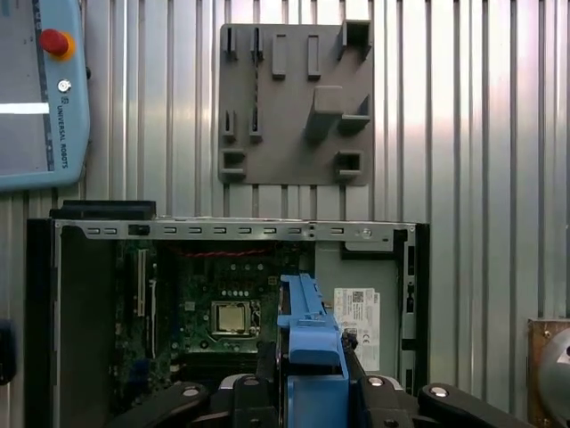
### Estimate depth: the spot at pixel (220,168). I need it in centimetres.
43.9

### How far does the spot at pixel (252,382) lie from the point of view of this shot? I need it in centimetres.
11.0

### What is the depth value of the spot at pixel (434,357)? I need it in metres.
0.485

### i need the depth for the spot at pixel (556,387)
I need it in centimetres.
44.8

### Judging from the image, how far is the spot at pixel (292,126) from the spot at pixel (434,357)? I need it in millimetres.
372

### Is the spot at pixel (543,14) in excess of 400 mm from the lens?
Yep.

